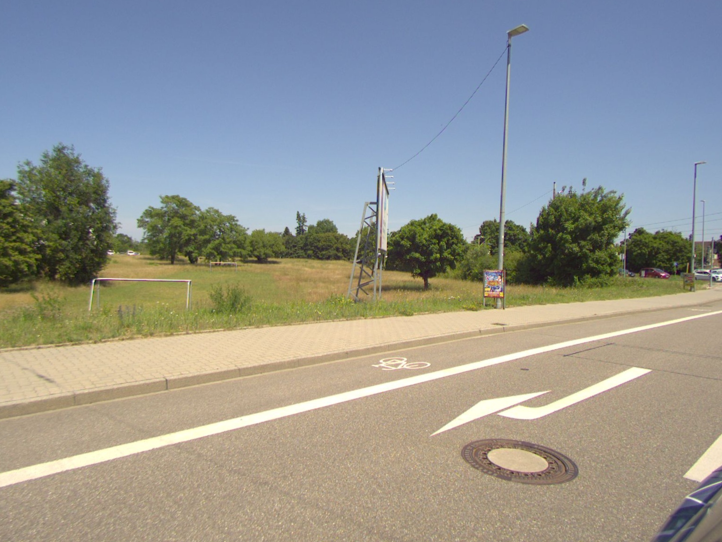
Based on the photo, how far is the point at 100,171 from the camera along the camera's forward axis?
1839 inches

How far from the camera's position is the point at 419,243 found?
4196 cm

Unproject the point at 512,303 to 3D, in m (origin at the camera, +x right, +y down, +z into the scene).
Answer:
(5.24, 1.08, 16.67)

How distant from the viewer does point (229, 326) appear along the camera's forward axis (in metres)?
8.95

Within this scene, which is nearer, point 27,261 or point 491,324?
point 491,324

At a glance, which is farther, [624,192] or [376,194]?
[624,192]

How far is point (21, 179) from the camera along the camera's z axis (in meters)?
41.4

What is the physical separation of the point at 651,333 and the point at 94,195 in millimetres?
47214

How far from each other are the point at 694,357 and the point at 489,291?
750cm

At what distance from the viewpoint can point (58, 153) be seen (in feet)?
141

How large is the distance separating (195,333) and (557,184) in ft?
188

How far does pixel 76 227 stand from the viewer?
138 feet

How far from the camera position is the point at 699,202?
1332 inches

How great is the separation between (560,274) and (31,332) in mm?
51947

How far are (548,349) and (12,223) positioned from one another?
39.4 m

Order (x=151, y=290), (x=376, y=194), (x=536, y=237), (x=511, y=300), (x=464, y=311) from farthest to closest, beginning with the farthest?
1. (x=536, y=237)
2. (x=151, y=290)
3. (x=376, y=194)
4. (x=511, y=300)
5. (x=464, y=311)

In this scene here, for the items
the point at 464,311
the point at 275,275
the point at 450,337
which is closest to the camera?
the point at 450,337

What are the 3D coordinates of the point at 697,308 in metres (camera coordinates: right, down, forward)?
(14.01, 1.50, 20.63)

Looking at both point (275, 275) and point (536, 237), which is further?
point (275, 275)

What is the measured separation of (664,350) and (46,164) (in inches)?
1985

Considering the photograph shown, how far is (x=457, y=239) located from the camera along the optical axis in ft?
143

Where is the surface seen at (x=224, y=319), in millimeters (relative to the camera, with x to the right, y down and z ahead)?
(-2792, 959, 9347)

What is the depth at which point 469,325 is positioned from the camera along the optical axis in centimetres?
1077
